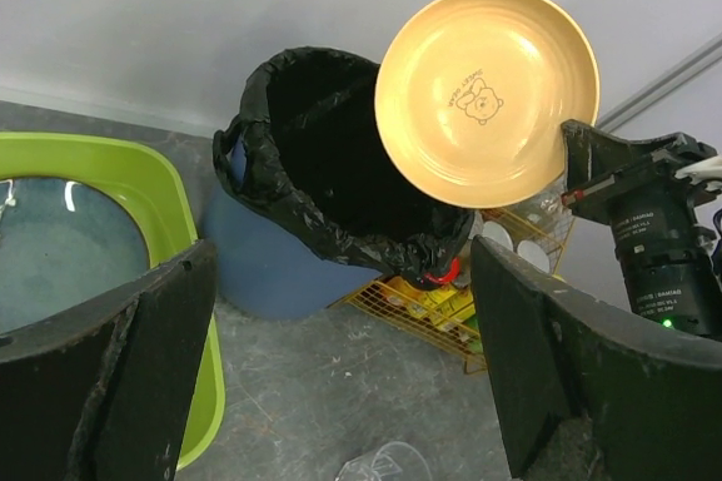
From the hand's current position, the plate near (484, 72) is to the right.
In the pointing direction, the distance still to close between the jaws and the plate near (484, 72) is 0.291m.
